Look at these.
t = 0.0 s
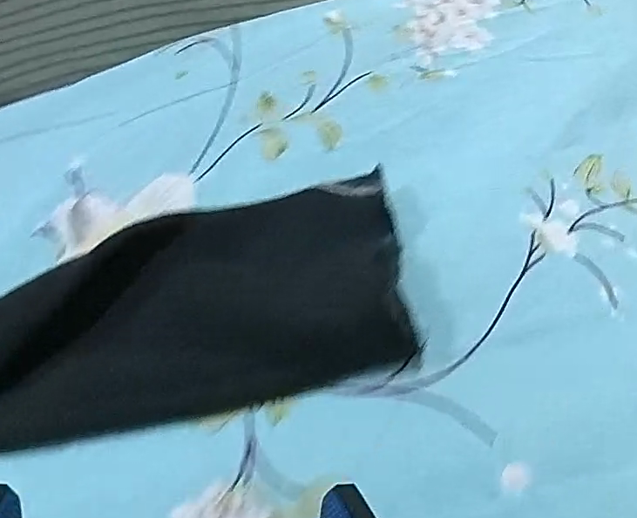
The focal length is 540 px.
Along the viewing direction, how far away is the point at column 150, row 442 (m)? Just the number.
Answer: 0.194
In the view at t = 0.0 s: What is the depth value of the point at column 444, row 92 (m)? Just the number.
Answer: 0.280
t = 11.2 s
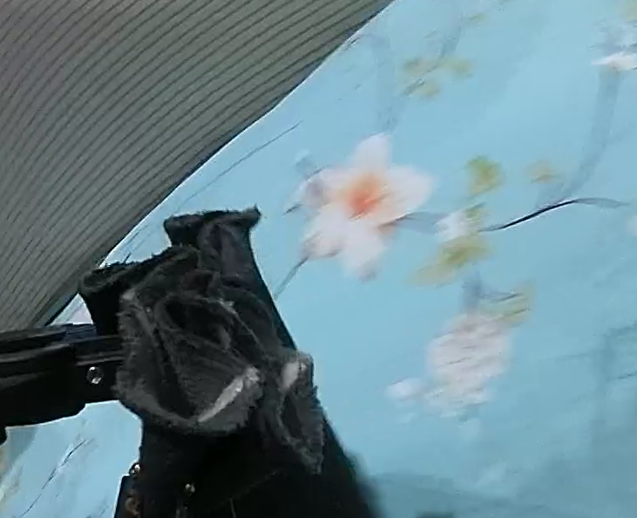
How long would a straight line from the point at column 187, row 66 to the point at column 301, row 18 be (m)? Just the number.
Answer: 0.110
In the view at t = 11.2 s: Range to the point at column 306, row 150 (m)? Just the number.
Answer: 0.414
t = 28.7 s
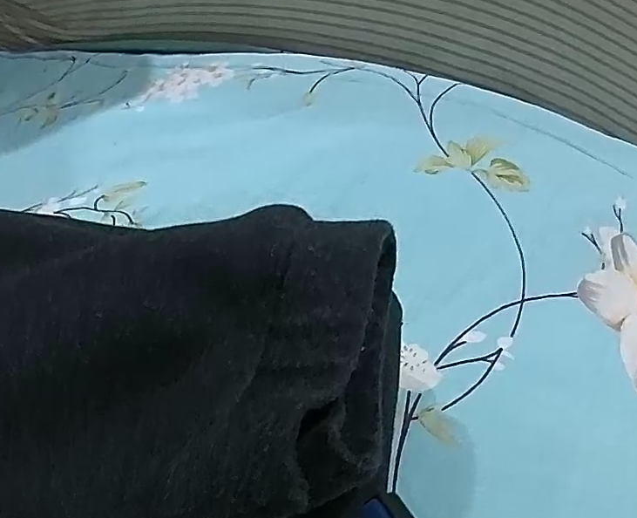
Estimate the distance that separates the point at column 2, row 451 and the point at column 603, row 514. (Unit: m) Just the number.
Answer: 0.223
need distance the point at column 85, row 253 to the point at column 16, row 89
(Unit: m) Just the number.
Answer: 0.381
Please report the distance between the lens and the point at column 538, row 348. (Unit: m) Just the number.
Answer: 0.246
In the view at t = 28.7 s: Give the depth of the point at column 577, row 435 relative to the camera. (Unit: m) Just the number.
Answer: 0.210
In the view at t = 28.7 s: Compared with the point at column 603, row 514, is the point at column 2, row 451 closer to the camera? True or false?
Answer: true
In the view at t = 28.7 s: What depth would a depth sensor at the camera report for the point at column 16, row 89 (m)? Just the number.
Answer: 0.443
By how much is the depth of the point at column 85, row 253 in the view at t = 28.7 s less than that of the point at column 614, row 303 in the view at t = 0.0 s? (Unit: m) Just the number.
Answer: 0.026
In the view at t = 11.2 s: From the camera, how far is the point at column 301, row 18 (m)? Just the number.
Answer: 0.433
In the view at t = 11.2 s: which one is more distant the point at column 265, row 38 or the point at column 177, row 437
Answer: point at column 265, row 38
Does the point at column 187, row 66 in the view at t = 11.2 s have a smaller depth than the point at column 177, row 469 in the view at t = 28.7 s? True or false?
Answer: false
